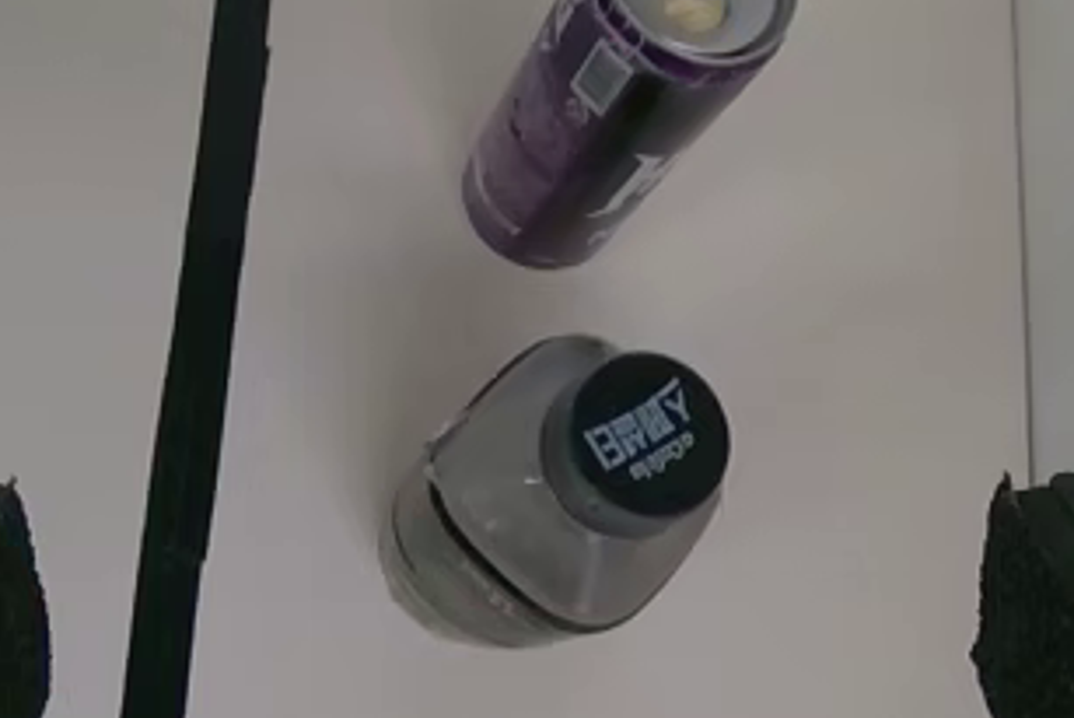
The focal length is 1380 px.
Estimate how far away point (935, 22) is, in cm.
57.0
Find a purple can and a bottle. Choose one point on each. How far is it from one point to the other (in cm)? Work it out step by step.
Purple can: at (673, 12), depth ~ 35.0 cm
Bottle: at (557, 502), depth ~ 31.8 cm
Difference across the image ~ 12.6 cm
Depth difference = 35.0 - 31.8 = 3.2 cm
Total distance = sqrt(difference across the image**2 + depth difference**2) = sqrt(12.6**2 + 3.2**2) = 13.0 cm
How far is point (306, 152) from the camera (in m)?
0.467
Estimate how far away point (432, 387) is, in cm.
46.2
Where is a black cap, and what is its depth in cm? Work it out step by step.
Location: (652, 443)
Edges: (568, 436), (729, 436)
Apparent size = 729 - 568 = 161 px
Actual size ~ 3.7 cm
Distance = focal length * actual size / apparent size = 1380 * 3.7 / 161 = 31.7 cm
